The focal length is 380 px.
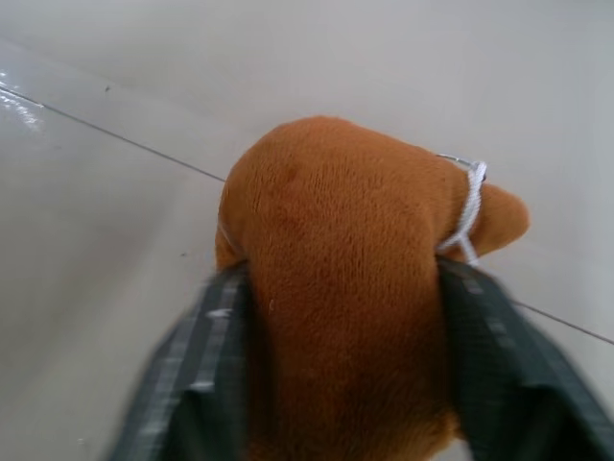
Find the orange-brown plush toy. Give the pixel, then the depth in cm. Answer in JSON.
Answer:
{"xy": [346, 259], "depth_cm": 8.0}

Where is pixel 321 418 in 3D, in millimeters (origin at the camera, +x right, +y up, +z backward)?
(4, -38, -76)

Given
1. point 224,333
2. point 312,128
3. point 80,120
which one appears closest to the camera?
point 224,333

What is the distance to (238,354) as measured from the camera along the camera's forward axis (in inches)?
2.87

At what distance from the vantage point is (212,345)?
0.217ft

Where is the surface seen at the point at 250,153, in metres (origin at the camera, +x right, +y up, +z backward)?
(-0.013, 0.021, -0.101)

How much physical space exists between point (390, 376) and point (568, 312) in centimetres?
11.0

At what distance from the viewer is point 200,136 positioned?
0.568 feet

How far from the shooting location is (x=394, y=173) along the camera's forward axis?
0.10m

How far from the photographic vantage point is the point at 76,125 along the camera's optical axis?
173mm

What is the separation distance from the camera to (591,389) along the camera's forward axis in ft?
0.20

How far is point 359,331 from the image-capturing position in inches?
3.06

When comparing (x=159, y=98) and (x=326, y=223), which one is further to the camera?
(x=159, y=98)

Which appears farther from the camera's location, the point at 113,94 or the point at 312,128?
the point at 113,94

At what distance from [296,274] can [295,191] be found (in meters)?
0.02

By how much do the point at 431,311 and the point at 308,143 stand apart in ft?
0.16

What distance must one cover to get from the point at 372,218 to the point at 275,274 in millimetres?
25

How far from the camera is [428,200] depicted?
0.313 ft
